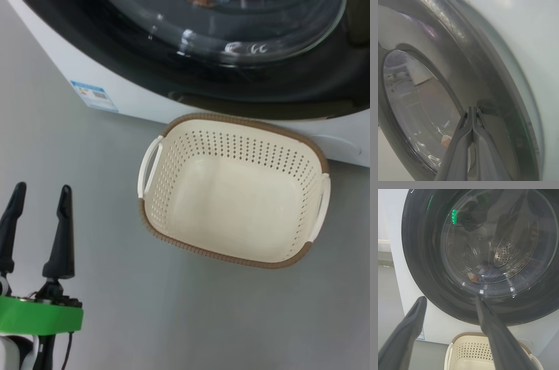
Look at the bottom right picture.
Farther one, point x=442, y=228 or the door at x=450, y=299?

the door at x=450, y=299

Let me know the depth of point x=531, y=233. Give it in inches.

12.4 in

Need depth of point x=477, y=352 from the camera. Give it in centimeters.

50.6 cm

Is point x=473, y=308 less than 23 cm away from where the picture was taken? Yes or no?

no

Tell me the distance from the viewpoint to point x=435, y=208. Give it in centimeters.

27.0 cm

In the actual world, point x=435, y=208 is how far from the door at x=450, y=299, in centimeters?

25.2 cm

